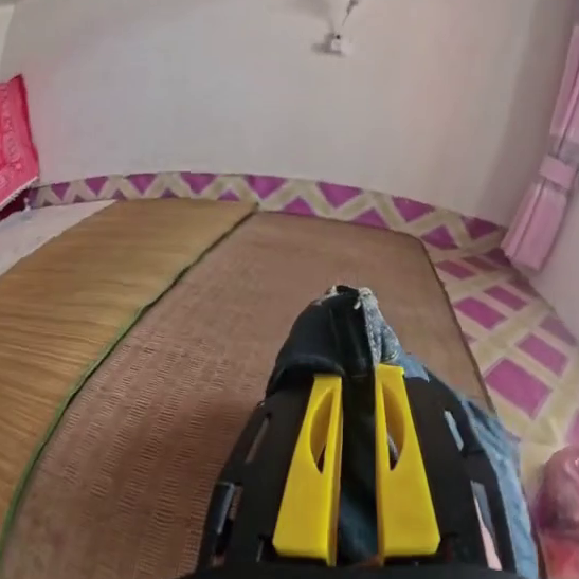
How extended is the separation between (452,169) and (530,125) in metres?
0.664

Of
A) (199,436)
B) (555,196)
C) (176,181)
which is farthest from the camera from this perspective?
(176,181)

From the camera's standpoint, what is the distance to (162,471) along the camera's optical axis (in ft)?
1.690

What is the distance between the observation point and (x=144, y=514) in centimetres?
43.4

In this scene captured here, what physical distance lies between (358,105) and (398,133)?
12.08 inches

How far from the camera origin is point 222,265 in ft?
4.157

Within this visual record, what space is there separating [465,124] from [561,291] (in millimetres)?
1203

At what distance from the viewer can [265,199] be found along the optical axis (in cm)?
209.8

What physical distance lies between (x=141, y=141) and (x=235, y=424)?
7.682 feet

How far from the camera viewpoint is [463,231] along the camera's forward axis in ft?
6.010

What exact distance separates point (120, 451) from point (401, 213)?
6.322 feet

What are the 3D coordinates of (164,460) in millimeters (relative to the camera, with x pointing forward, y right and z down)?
(535, -274, 324)

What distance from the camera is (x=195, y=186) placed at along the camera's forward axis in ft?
7.136

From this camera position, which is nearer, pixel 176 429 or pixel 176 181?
pixel 176 429

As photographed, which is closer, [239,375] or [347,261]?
[239,375]

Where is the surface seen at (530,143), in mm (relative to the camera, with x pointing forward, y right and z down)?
(1514, 1477, -1107)

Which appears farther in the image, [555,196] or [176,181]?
[176,181]

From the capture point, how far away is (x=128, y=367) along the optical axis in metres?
0.753

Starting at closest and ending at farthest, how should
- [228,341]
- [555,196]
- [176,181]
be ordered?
[228,341]
[555,196]
[176,181]

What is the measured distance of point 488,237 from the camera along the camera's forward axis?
179.2 centimetres

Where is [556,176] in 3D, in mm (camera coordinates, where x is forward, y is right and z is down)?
(1335, 1515, -825)

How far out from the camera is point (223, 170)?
2100 mm

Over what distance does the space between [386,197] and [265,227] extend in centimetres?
81.3
